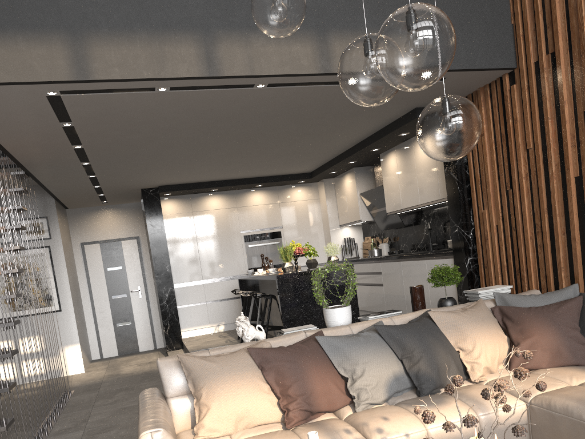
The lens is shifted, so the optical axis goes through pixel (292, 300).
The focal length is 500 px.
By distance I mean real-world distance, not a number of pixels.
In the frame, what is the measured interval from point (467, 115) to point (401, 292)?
481 centimetres

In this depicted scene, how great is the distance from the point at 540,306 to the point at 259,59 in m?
2.64

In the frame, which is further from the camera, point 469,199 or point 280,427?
point 469,199

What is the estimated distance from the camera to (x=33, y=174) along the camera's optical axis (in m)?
5.71

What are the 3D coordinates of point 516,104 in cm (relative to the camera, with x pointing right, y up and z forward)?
(191, 168, 428)

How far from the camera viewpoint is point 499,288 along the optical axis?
4.06 meters

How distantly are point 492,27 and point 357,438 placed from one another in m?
3.60

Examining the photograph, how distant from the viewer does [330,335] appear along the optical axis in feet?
11.0

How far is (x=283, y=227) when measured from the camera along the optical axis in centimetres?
859

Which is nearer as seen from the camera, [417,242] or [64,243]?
[417,242]

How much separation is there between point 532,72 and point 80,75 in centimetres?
345

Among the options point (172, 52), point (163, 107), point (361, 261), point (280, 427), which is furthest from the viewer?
point (361, 261)

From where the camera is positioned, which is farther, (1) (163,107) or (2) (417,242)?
(2) (417,242)

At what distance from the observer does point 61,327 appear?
7.53 meters

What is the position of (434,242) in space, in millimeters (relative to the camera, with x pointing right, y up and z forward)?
(1890, 783, 6658)

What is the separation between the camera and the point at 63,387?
6.24 m

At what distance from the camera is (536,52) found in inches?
158

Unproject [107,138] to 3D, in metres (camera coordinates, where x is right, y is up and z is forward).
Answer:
(-1.72, 1.51, 4.65)

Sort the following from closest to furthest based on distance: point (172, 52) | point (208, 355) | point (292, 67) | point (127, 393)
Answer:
point (208, 355), point (172, 52), point (292, 67), point (127, 393)

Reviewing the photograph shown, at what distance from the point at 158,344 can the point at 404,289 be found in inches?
190

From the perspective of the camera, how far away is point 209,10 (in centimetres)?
347

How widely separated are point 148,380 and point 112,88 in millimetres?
3935

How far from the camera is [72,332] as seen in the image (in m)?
7.58
